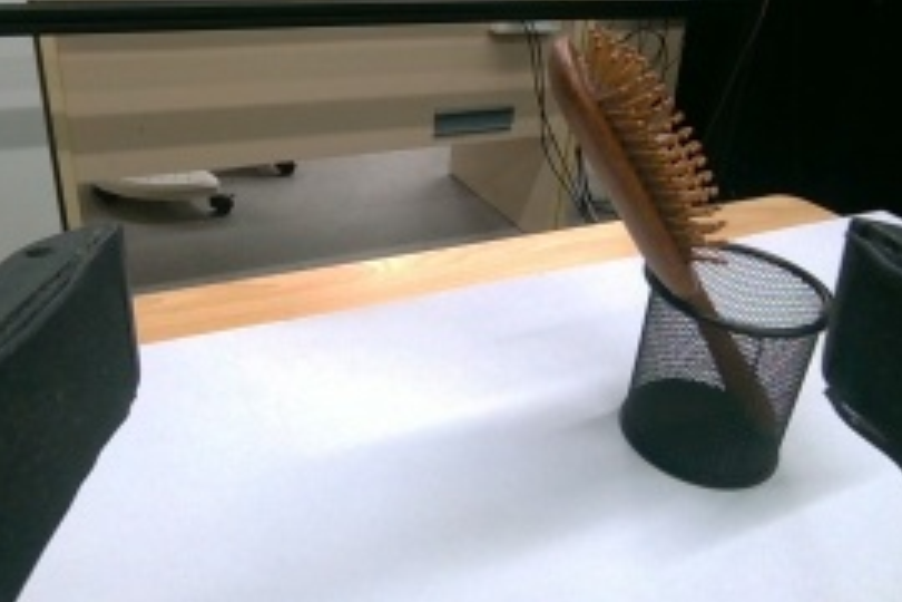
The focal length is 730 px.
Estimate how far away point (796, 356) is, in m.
0.333
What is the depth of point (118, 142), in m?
1.421
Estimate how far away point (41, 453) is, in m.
0.070
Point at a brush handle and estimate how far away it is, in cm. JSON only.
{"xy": [663, 255], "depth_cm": 32.1}
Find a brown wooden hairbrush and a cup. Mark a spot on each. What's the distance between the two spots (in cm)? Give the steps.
Brown wooden hairbrush: at (643, 155), depth ~ 30.4 cm
Cup: at (726, 349), depth ~ 33.1 cm
Gap in the image plane ~ 10.0 cm
Depth gap = 33.1 - 30.4 = 2.7 cm
Total distance = sqrt(gap in the image plane**2 + depth gap**2) = sqrt(10.0**2 + 2.7**2) = 10.4 cm
